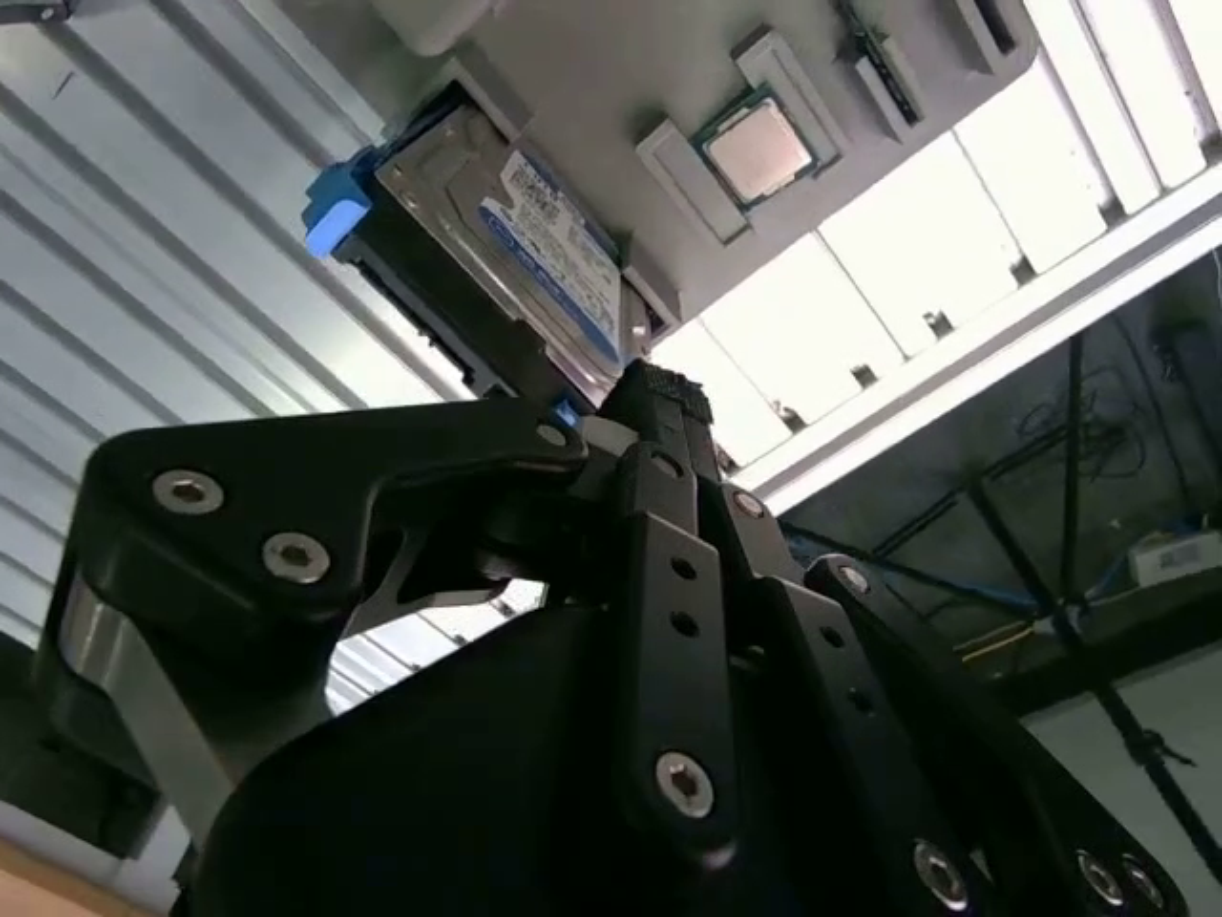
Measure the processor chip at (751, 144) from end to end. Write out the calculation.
Real size: about 3.4 cm
Edge pixels: (731, 114), (781, 188)
Size in the image = sqrt((781 - 731)^2 + (188 - 114)^2) = 89 px
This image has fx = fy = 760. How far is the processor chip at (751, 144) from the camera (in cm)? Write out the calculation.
Depth = focal length * real size / size in the image = 760 * 3.4 / 89 = 29.0 cm
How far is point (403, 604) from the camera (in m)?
0.102
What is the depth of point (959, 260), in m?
0.330
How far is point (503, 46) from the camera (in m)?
0.280
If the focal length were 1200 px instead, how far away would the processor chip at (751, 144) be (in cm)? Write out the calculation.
Depth = focal length * real size / size in the image = 1200 * 3.4 / 89 = 45.8 cm
